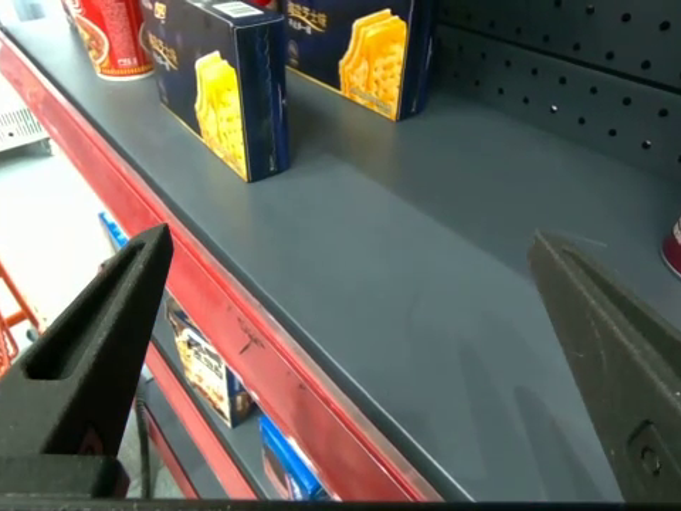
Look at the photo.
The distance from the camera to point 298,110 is 429 mm.
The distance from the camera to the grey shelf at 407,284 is 274 mm.
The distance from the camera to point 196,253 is 300 mm.
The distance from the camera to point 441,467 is 200 mm.
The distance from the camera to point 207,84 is 334 mm.
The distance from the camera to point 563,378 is 232 mm.
